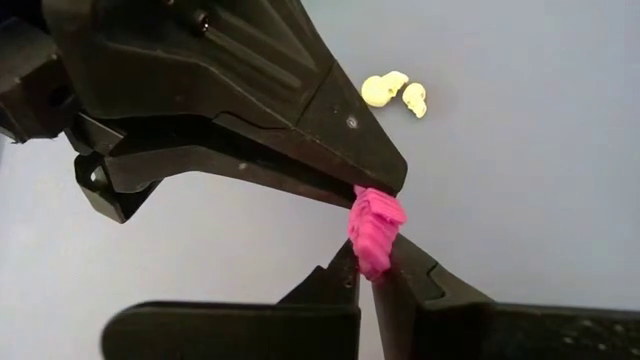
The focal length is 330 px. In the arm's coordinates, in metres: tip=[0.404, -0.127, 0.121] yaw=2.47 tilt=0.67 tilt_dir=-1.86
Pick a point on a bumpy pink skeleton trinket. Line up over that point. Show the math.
Bumpy pink skeleton trinket: at (372, 229)
Spot straight below the gripper: (388, 256)
Error right in the image ≈ 0.009 m, ignoring height (the point only appears left of the landing spot because of the viewpoint)
Error up in the image ≈ 0.000 m
Image right, in the arm's axes = (cos(yaw), sin(yaw)) = (cos(2.47), sin(2.47)) = (-0.783, 0.622)
Image up, in the arm's axes = (-sin(yaw), cos(yaw)) = (-0.622, -0.783)
Move = error right × image right + error up × image up = 0.009 × (-0.783, 0.622) + 0.000 × (-0.622, -0.783) = (-0.007, 0.006) m
Target = tip + move = (0.404, -0.127) + (-0.007, 0.006) = (0.397, -0.121) m
Distance to move = √((-0.007)² + 0.006²) = 0.009 m
Already lined up (within 0.02 m)? 0.009 < 0.02, so yes
